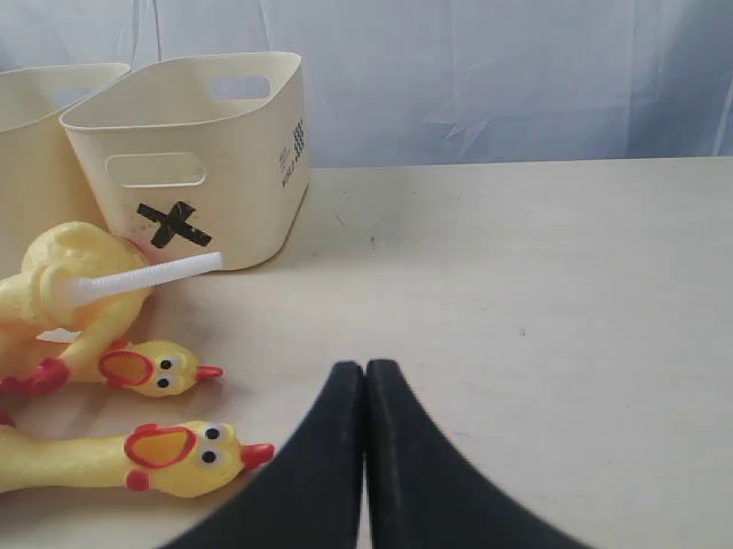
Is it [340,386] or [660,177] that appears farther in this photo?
[660,177]

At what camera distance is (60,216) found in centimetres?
50.6

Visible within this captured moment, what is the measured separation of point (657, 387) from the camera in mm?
366

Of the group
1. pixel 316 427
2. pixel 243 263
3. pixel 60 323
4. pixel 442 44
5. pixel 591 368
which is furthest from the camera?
pixel 442 44

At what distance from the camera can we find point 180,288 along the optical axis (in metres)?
0.505

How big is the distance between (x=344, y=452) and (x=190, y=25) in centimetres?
79.5

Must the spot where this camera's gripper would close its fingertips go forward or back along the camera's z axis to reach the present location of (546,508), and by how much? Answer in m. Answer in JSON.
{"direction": "forward", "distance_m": 0.182}

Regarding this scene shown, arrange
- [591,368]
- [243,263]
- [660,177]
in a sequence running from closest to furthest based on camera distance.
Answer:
[591,368] < [243,263] < [660,177]

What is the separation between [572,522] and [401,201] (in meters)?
0.382

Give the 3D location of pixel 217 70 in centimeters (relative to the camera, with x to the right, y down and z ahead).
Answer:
(-16.9, -20.5, 64.9)

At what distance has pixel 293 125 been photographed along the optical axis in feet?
1.848

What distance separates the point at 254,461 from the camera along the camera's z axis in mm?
323

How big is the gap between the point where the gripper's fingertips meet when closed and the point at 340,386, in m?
0.019

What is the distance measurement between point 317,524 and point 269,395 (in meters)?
0.336

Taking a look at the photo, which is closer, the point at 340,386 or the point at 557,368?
the point at 340,386

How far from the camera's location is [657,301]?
0.439 meters

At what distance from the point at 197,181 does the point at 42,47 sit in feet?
1.831

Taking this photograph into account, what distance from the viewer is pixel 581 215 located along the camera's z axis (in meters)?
0.559

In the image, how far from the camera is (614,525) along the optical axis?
11.46 inches

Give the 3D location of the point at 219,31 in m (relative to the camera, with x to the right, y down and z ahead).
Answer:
(-0.195, -0.293, 0.763)

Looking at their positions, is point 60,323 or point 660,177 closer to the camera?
point 60,323

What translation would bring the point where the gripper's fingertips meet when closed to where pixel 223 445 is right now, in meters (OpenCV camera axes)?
(-0.076, 0.075, 0.188)

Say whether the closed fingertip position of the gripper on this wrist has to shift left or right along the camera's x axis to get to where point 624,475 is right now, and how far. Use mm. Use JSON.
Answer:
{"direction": "right", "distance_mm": 144}

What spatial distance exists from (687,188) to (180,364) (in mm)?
524

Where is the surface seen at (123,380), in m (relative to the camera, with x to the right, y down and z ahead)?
(-0.154, 0.084, 0.364)

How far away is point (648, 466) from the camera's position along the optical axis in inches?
12.53

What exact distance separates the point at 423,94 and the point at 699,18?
33.5cm
